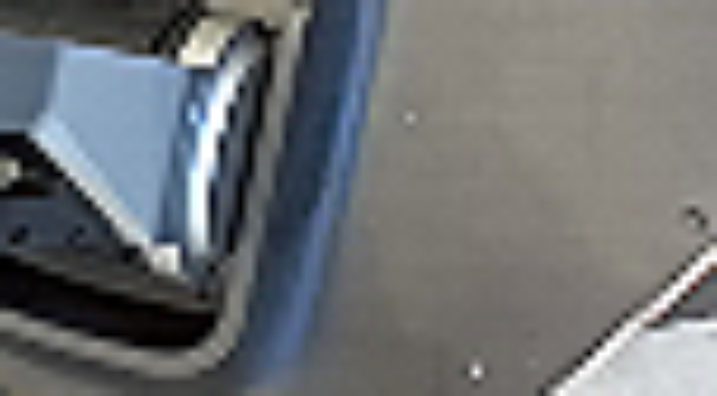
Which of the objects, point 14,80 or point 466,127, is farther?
point 466,127

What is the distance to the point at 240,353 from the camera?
0.400m

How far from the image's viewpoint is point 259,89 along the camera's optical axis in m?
0.371

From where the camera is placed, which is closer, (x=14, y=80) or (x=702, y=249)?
(x=14, y=80)

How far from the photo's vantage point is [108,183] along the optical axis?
0.304m

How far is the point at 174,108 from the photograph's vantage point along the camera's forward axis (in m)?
0.332

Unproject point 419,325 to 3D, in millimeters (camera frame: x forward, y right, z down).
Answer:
(395, 25, 56)

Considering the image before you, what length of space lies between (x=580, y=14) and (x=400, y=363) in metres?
0.174

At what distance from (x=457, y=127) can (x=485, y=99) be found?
1.8 cm

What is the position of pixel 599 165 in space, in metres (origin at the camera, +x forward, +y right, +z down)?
(0.391, 0.101, -0.015)

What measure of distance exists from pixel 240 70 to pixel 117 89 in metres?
0.067

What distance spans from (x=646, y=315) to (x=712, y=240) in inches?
1.60

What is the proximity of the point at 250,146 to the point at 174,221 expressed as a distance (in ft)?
0.171

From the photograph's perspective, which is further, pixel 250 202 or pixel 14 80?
pixel 250 202

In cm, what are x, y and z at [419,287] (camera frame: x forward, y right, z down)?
(39.5, 2.5, 3.9)

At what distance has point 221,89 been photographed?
0.343 m

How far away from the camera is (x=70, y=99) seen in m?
0.279

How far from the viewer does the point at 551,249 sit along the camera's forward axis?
0.391 meters

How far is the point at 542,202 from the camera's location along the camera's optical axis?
392 mm

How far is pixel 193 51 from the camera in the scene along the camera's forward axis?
13.47 inches

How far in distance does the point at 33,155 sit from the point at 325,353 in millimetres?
174
